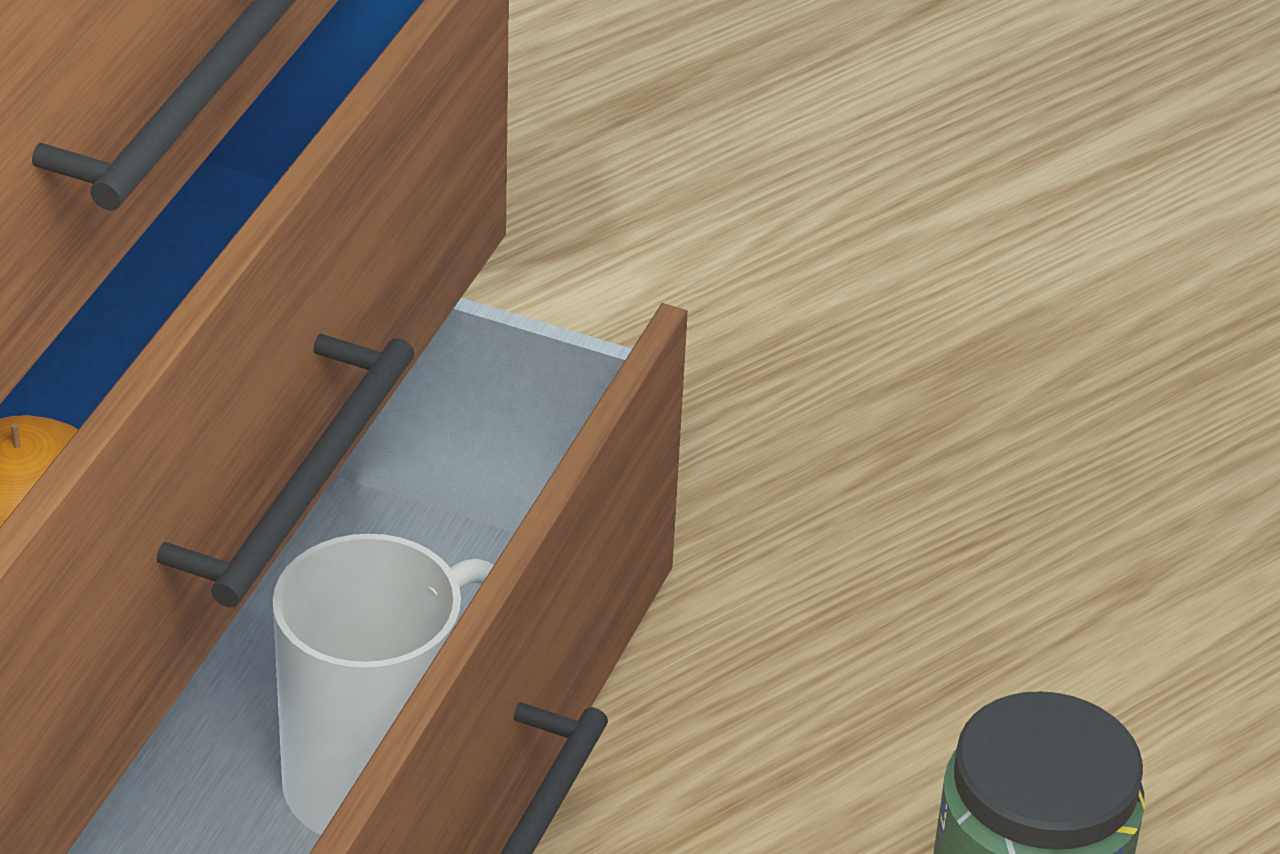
Query: Report the depth value at the spot at (510, 652).
Result: 1.35 m
Query: From this vantage point, how far off is the jar at pixel (1042, 780)?
Result: 1.30 m
Query: Checking: how far is the jar at pixel (1042, 780) from the mug at pixel (362, 623)?
Result: 0.31 m
Query: What distance separates the spot at (198, 193) from the spot at (126, 585)?
Result: 0.33 m
Query: Please report the distance between the lens and the mug at pixel (362, 623).
Result: 1.44 m
Query: camera to the spot at (1098, 789) distance pls
Result: 1.30 m
Query: The spot at (1216, 783) and the spot at (510, 652): distance?
Result: 0.34 m
Query: So which is further, the spot at (126, 585) or the spot at (382, 633)?
Result: the spot at (382, 633)
